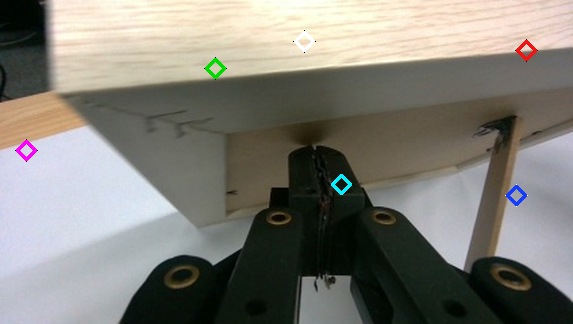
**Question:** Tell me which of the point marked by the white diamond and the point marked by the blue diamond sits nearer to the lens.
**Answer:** The point marked by the white diamond.

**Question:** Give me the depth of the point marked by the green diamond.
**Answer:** About 6.8 cm.

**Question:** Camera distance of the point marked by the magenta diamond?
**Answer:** About 25.6 cm.

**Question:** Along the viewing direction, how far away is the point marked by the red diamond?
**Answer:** About 8.5 cm.

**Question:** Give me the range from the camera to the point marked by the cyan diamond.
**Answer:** About 8.4 cm.

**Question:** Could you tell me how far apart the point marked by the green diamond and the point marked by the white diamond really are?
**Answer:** About 2.4 cm.

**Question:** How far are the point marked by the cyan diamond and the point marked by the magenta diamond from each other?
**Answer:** About 30.0 cm.

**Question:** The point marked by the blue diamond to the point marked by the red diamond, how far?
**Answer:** About 24.9 cm.

